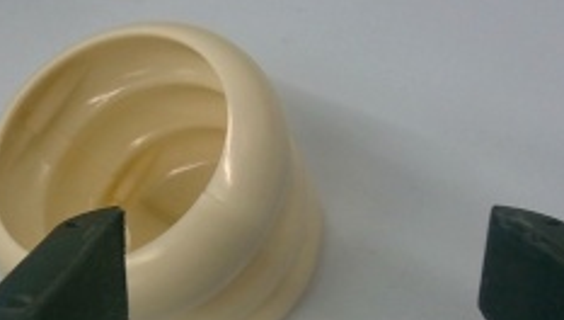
point [73, 81] further from lens than point [221, 267]
Answer yes or no.
Yes
Tell me whether point [340, 192] is closer to the camera than point [199, 66]. Answer yes or no.
No
How far into the scene is the pot at pixel [141, 183], counting from the camera?
About 22.1 cm
